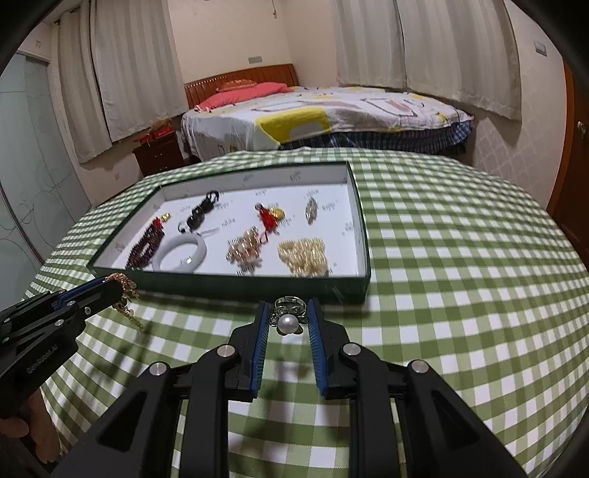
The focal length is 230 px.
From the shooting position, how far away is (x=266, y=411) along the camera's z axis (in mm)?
117

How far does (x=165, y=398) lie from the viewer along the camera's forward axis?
50 millimetres

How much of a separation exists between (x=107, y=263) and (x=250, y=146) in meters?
0.47

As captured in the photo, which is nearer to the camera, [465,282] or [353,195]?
[465,282]

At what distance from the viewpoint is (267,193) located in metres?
0.32

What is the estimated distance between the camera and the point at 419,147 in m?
0.83

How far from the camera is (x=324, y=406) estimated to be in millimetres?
114

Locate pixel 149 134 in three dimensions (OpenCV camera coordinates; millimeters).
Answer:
(-1360, -1161, 1702)

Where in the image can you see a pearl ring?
(288,321)

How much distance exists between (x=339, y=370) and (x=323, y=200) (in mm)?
242

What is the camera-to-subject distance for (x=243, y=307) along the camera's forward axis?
0.596 feet

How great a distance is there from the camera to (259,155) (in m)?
0.50

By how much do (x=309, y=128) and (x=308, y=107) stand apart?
83 millimetres

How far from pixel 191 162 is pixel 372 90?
194.9 centimetres

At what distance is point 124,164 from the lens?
1887 millimetres

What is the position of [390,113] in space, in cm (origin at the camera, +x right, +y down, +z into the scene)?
(41.1, -55.2, 70.5)

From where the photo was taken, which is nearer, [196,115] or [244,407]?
[244,407]

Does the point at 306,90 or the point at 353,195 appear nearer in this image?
the point at 353,195
